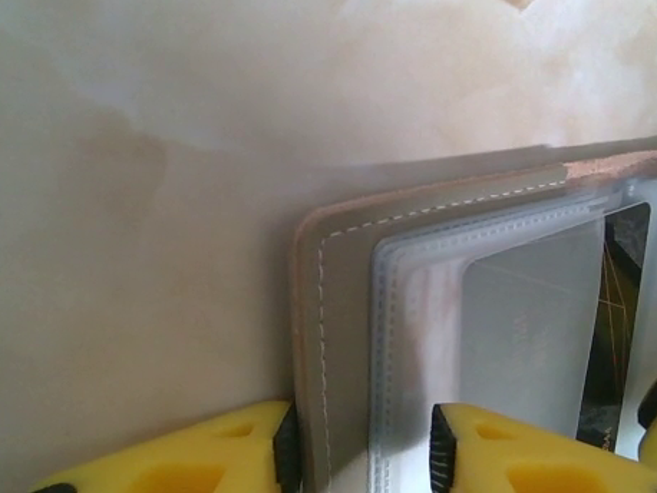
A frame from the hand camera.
The picture puts point [363, 270] at a depth of 8.6 cm.
The vector from point [400, 195] to point [538, 218] has a length of 3.0 cm.
distance from point [159, 361] to point [363, 270] is roughly 3.2 cm
Weighing point [159, 361] against point [541, 295] for camera distance, the nearer is point [159, 361].
Between point [538, 218] and point [243, 176], the one lying at greater depth is point [538, 218].
Point [400, 195] appears at a camera distance of 8.9 cm.
The scene depth at point [238, 337] is 8.5 cm.
